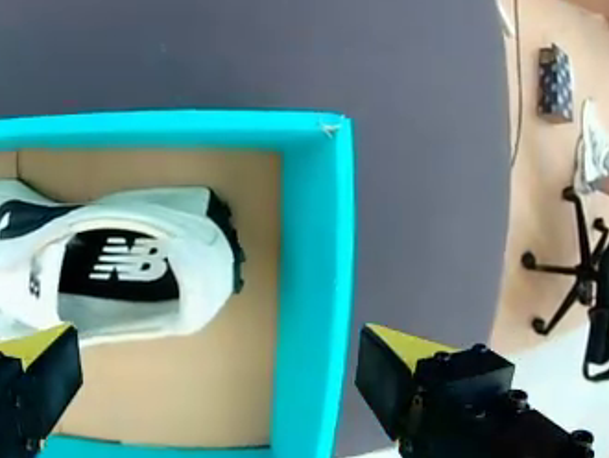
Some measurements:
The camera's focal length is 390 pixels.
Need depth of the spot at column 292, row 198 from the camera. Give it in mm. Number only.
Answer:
271
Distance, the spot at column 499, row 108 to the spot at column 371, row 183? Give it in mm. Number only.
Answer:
162
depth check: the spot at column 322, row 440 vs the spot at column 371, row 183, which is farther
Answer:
spot at column 371, row 183
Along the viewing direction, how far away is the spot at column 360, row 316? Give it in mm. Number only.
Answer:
343
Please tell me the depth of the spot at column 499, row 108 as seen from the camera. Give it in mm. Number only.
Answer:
342
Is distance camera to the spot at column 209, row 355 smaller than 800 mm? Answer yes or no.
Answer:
yes
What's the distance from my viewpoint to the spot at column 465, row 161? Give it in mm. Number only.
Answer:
341
